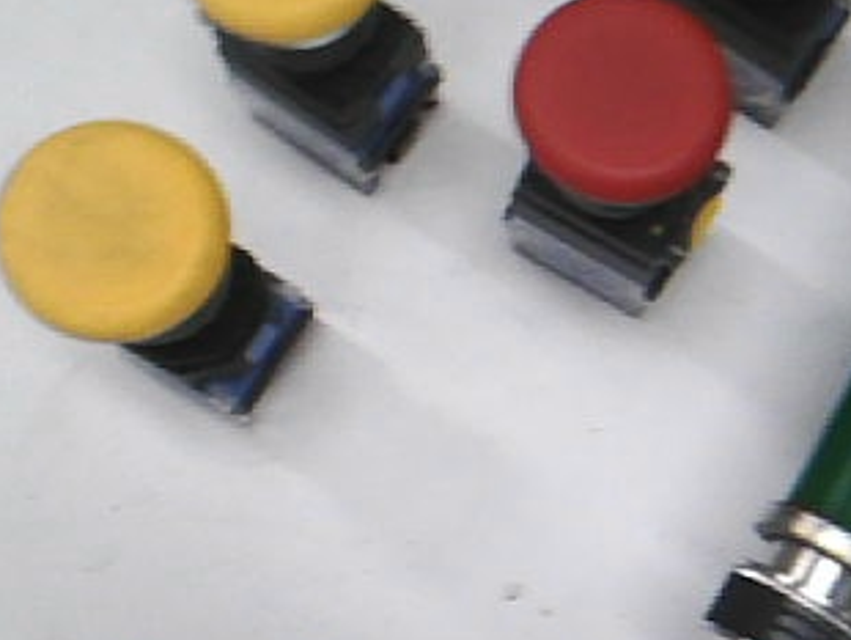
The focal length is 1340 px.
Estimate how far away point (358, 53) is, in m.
0.266
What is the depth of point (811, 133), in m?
0.309
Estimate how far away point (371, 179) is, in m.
0.292
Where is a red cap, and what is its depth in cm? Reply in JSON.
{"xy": [619, 86], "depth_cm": 22.9}
